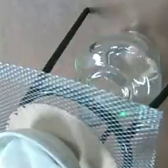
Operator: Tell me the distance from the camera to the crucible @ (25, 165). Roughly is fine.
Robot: 16 cm
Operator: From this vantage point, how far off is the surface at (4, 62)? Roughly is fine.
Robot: 35 cm
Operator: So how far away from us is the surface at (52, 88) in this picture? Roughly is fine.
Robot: 15 cm
